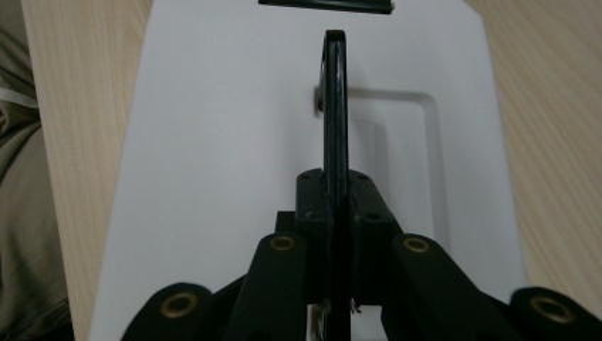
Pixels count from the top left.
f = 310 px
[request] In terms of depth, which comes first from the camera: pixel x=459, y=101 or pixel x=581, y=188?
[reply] pixel x=459, y=101
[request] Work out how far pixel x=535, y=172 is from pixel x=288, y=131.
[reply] approximately 7 inches
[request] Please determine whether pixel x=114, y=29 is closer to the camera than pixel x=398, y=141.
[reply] no
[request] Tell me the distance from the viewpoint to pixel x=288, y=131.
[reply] approximately 5 inches
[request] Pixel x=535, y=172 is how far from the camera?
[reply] approximately 8 inches
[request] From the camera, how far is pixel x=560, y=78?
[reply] approximately 8 inches
